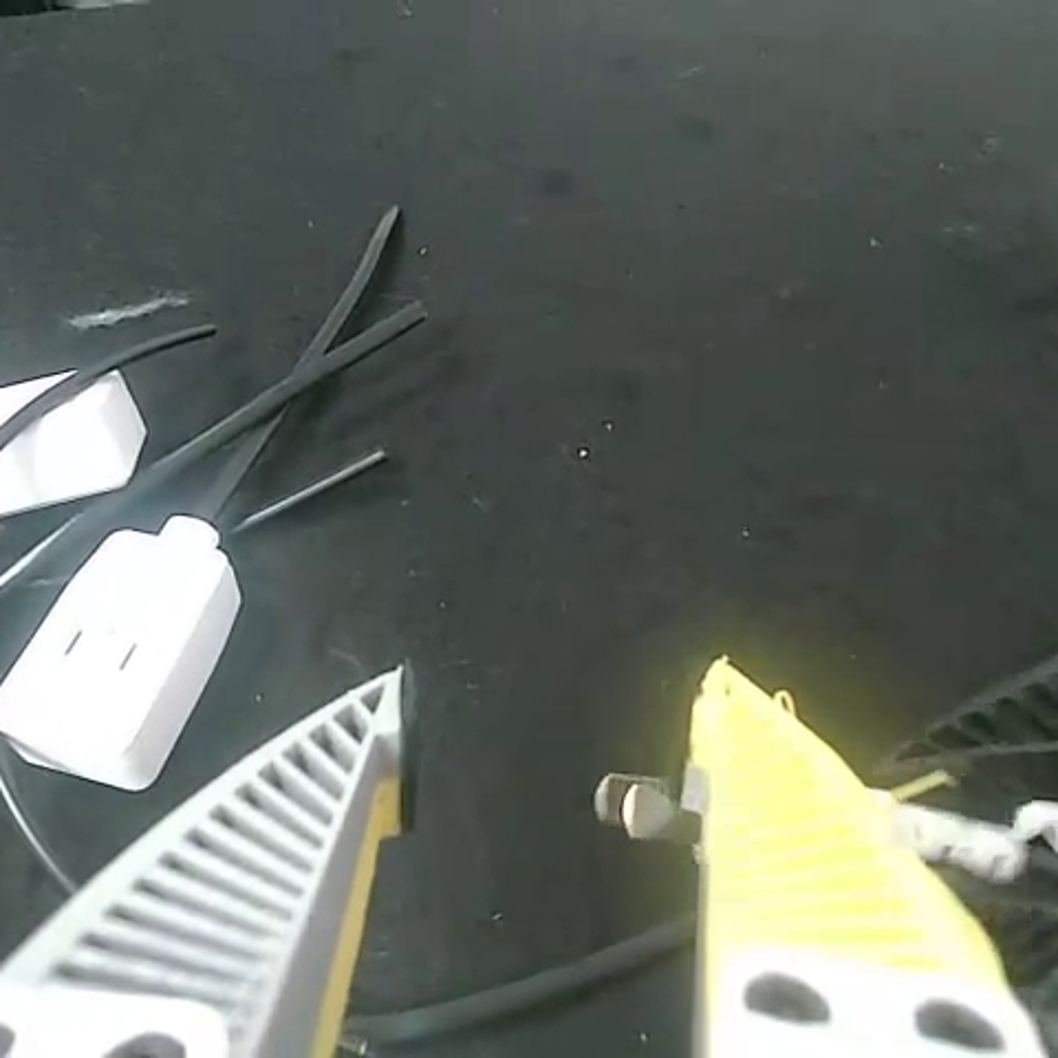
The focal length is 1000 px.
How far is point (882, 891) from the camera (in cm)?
8.0
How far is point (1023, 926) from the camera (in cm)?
10.9
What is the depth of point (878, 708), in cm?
20.7
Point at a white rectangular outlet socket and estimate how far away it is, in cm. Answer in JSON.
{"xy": [115, 653], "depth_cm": 19.3}
